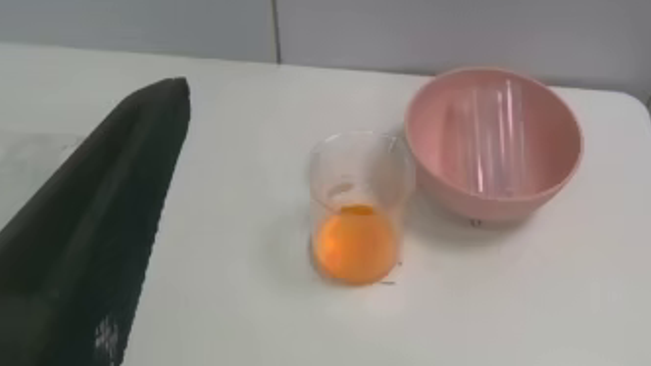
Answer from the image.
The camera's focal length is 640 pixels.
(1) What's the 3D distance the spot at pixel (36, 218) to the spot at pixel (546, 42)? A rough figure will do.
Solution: approximately 59 centimetres
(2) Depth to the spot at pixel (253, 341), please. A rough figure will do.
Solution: approximately 49 centimetres
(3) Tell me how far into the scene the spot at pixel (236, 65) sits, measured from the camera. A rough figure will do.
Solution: approximately 67 centimetres
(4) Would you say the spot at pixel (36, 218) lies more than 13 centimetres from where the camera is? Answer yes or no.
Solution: no
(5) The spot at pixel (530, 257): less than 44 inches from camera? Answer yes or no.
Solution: yes
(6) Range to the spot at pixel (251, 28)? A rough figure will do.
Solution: approximately 64 centimetres
